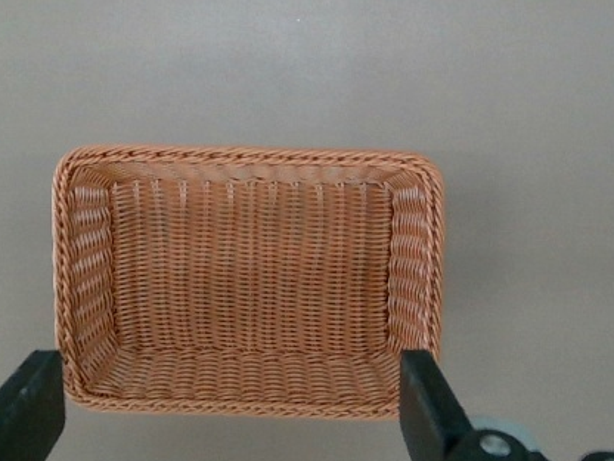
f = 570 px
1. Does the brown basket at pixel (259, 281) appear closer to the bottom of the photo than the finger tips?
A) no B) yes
A)
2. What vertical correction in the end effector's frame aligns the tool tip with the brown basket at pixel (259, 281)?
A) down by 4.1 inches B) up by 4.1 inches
A)
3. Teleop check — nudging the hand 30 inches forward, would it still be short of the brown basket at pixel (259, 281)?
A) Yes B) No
B)
